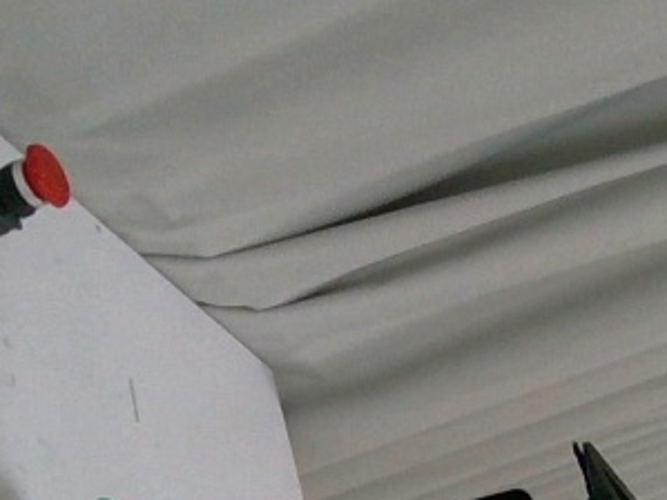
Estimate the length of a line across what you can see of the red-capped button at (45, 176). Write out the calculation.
Actual span: about 3.6 cm
Opposite edges: (30, 145), (60, 205)
Span in pixels = sqrt((60 - 30)^2 + (205 - 145)^2) = 67 px
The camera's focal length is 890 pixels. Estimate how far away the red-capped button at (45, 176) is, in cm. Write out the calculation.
Depth = focal length * actual span / span in pixels = 890 * 3.6 / 67 = 47.8 cm
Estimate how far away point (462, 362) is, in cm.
106.8
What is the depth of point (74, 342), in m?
0.61
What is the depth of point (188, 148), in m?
0.65
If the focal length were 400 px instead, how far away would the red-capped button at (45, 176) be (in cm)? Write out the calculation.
Depth = focal length * actual span / span in pixels = 400 * 3.6 / 67 = 21.5 cm
